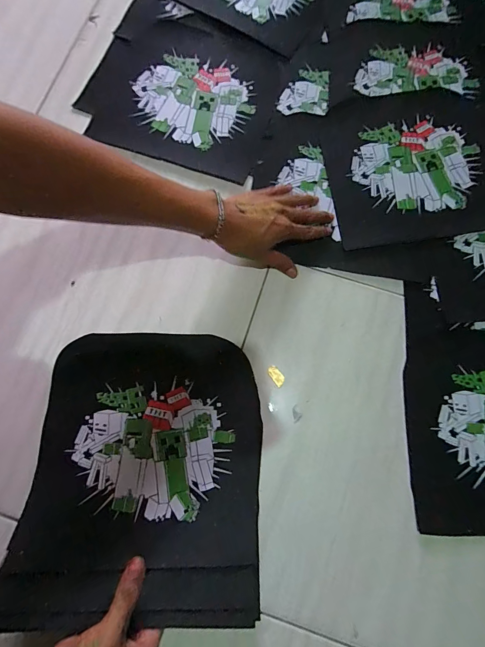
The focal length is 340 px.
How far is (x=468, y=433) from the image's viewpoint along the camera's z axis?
405mm

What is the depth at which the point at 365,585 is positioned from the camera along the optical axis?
15.12 inches

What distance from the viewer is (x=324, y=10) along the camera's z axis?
20.91 inches

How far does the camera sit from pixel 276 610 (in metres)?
0.376

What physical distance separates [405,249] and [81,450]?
47.5 cm

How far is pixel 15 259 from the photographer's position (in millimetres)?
467

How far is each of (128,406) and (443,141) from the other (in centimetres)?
56.1

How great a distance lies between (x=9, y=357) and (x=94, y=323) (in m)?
0.116

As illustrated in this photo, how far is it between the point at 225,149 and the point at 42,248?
289 mm

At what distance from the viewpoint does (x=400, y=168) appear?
0.474 m

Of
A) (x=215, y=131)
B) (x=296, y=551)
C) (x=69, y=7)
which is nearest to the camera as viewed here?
(x=296, y=551)

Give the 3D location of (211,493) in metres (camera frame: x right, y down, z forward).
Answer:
(-0.035, 0.192, 0.392)

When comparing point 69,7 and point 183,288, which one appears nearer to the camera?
point 183,288

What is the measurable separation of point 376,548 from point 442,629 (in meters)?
0.103

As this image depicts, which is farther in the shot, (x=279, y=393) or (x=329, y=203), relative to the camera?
(x=329, y=203)

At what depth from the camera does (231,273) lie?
17.89 inches

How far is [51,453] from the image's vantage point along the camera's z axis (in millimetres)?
402

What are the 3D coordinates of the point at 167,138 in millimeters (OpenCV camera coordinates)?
(-109, -273, 498)

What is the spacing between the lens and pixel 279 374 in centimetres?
42.4

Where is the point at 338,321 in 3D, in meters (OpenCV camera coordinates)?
(0.125, -0.003, 0.439)

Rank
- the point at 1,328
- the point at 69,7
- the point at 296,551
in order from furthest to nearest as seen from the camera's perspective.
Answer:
the point at 69,7, the point at 1,328, the point at 296,551

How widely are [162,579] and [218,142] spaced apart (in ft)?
1.787

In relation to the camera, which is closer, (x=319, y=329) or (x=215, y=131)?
(x=319, y=329)
